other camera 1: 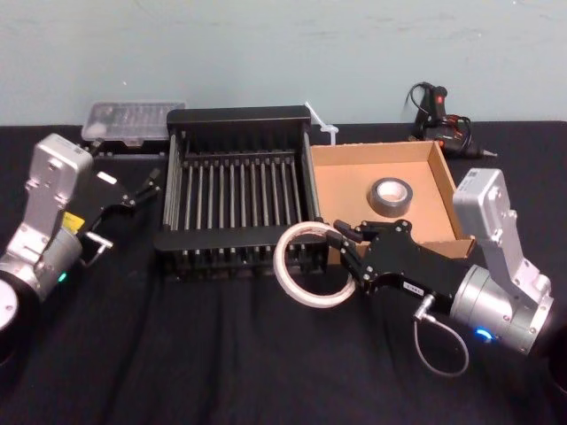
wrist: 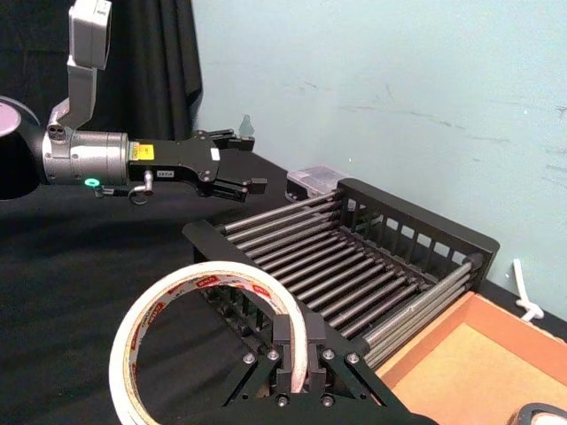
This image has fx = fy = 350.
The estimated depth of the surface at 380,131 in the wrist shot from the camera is 55.8 centimeters.
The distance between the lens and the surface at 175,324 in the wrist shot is 35.5 centimeters.
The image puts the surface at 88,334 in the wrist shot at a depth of 33.7 centimeters.
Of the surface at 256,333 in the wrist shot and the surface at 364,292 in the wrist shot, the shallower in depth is the surface at 256,333 in the wrist shot.
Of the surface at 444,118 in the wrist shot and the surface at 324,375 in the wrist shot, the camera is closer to the surface at 324,375 in the wrist shot.
